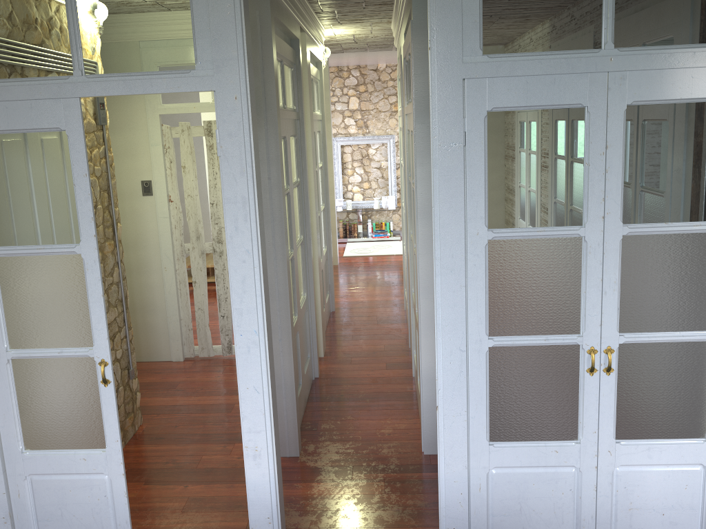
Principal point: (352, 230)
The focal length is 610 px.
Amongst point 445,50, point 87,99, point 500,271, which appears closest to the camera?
point 445,50

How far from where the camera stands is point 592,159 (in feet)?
7.39

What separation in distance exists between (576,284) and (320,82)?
4488mm

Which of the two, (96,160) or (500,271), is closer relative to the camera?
(500,271)

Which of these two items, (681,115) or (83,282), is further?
(83,282)

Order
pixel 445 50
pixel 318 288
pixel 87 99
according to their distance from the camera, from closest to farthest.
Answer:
pixel 445 50 → pixel 87 99 → pixel 318 288

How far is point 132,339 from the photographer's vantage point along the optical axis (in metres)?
4.21

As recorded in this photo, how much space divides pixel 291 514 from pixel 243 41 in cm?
243

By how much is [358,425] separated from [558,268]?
2310 mm

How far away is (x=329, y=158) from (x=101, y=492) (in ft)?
21.2

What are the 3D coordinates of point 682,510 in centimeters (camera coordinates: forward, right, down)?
(250, 135, 114)

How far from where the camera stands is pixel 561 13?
2.18 metres

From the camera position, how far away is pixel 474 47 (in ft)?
7.22

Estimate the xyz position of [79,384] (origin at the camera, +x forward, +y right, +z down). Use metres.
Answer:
(2.52, -1.13, 0.64)

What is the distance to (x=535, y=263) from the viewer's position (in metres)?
2.35

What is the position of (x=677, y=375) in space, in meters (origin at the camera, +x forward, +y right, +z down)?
(2.40, 1.28, 0.57)

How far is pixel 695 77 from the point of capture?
7.17 ft

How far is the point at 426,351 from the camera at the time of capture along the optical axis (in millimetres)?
3659

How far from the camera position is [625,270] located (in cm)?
234

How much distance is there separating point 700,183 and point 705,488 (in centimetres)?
124

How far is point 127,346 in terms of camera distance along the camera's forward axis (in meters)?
4.12

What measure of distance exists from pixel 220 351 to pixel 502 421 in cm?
356
